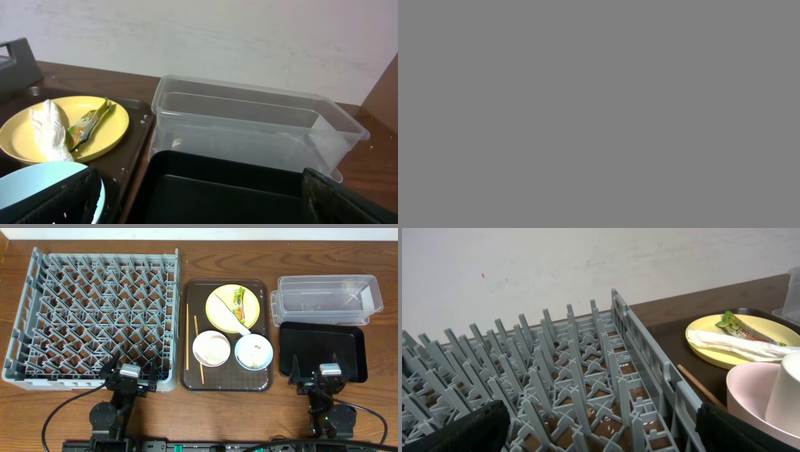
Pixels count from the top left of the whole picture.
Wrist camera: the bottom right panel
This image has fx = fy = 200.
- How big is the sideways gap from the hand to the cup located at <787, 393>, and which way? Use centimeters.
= right by 18
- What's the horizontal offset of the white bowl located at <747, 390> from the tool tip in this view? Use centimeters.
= right by 20
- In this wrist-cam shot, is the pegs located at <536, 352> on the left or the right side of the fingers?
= left
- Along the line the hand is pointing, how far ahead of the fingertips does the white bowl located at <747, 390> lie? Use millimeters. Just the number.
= 143
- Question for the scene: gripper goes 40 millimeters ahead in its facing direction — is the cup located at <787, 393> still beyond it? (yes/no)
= Yes
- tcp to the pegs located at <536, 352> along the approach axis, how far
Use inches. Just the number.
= 8
